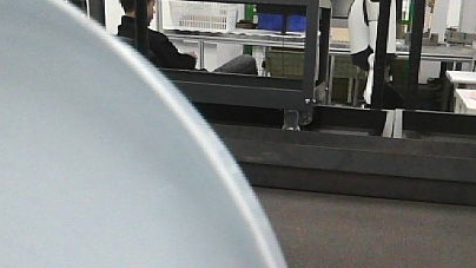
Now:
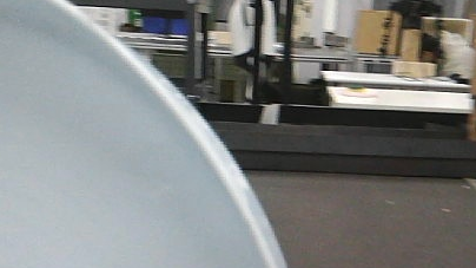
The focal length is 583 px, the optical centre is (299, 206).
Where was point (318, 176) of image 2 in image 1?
[459, 205]
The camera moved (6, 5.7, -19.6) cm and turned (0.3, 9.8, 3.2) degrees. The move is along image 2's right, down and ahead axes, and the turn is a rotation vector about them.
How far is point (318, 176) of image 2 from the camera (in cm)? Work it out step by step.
In image 1: (459, 205)
Lens distortion: small
Corrected for the turn = (459, 205) rotated by (-0.3, -9.8, -3.2) degrees = (355, 202)
Disparity in x = 355 - 318 = 37 px
Pixels from centre = 355 - 299 = 56 px
Depth = (focal length * move right - pixels from centre * move ahead) / disparity = (583 * 6 - 56 * (-19.6)) / 37 = (3498 - (-1097.6)) / 37 = 4595.6 / 37 = 124.2 cm
